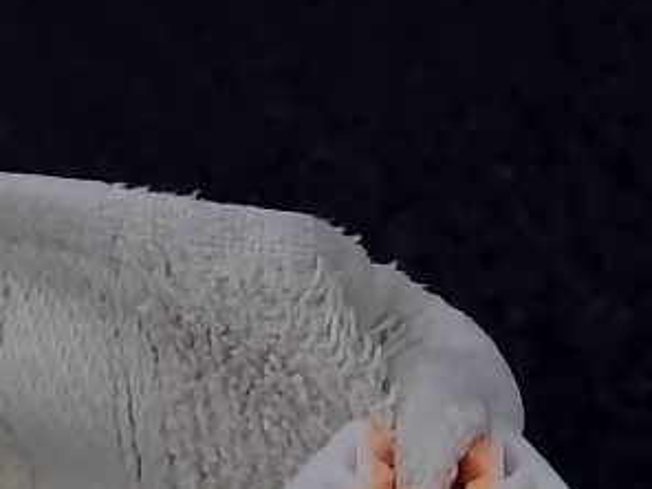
<question>Let me check the distance from the spot at (234,419) to the spot at (390,223). Answer in millimetres. No need to be exact.</question>
<answer>49 millimetres</answer>
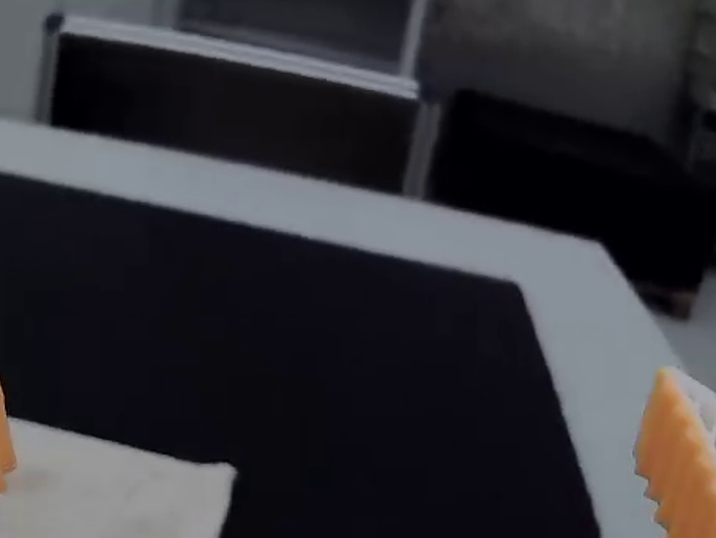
<question>Let me check the distance from the spot at (224,130) to the spot at (205,362). Answer in millimetres. No need to be exact.</question>
<answer>1118 millimetres</answer>
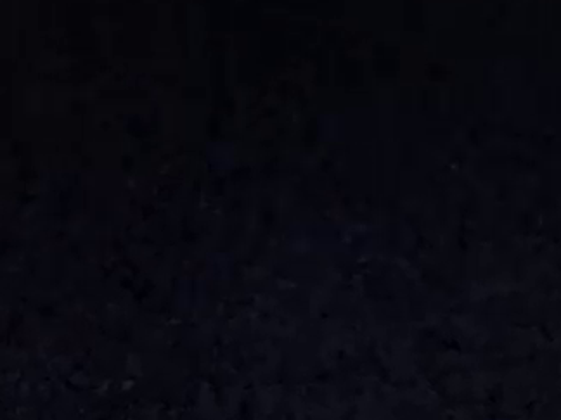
<question>Let me check the distance from the spot at (516,386) to the spot at (11,30). Answer in millimetres. No need to be exact.</question>
<answer>181 millimetres</answer>
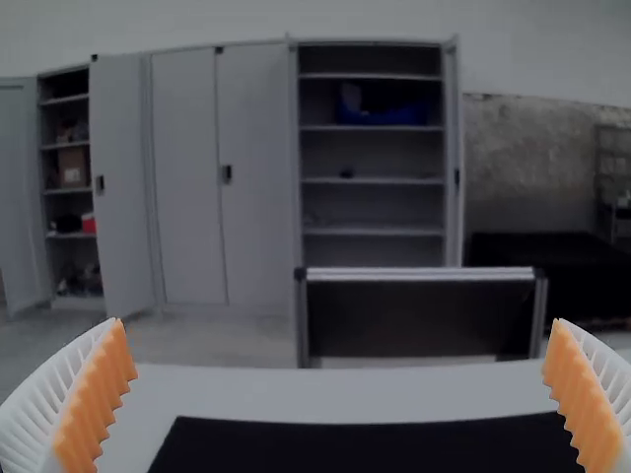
<question>Let me check the distance from the spot at (9,363) to the spot at (196,293). Answer in millimetres. No need to be exact.</question>
<answer>1503 millimetres</answer>
